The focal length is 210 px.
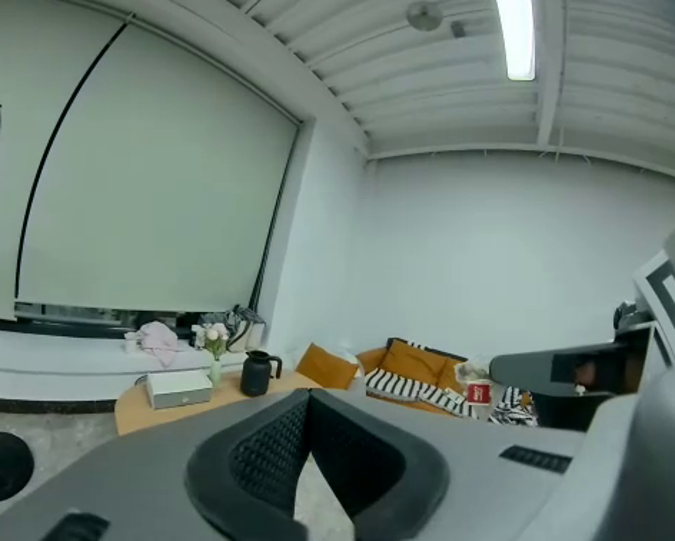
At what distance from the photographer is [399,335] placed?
6.260ft

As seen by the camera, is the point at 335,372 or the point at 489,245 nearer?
the point at 335,372

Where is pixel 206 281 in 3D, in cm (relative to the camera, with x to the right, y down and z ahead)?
(-87.1, 6.3, 128.1)

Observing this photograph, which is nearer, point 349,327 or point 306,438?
point 306,438

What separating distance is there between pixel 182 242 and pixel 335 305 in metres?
1.471

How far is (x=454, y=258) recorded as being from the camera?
5.859 ft

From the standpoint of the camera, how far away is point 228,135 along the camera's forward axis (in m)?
1.235

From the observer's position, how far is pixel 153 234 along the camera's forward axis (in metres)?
0.948

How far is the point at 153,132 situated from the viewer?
83.7cm

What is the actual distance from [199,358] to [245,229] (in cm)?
95.0

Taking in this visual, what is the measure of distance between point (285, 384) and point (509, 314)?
1.717m

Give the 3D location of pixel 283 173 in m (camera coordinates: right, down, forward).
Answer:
(-0.440, -0.831, 1.728)

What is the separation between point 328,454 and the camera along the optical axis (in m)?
0.079

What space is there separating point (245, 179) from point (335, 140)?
978 millimetres

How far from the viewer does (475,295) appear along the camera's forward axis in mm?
1647

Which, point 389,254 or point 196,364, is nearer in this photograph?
point 196,364

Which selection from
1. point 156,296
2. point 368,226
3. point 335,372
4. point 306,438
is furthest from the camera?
point 368,226

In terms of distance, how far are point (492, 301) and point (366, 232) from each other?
4.355 ft

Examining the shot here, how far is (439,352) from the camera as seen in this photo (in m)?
1.639

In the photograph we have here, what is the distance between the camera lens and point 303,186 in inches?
64.76

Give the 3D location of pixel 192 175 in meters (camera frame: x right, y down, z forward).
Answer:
(-0.864, -0.602, 1.091)

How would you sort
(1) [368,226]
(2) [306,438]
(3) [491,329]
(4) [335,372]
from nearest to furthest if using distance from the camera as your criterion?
1. (2) [306,438]
2. (4) [335,372]
3. (3) [491,329]
4. (1) [368,226]

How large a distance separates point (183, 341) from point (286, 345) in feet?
2.606
